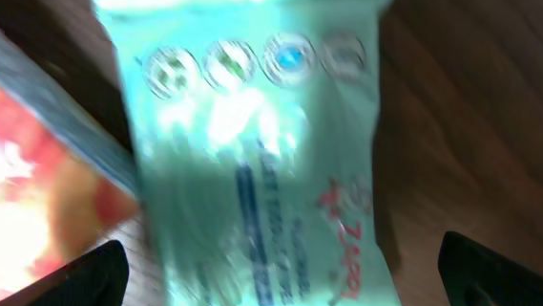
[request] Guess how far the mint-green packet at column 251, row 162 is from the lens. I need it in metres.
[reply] 0.085 metres
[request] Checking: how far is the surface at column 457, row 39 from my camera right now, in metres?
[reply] 0.116 metres
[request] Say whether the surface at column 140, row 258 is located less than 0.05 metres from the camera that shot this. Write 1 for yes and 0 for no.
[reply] 0
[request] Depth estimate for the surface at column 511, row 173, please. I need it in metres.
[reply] 0.131 metres
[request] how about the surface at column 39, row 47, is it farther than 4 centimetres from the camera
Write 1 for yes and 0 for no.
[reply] 1
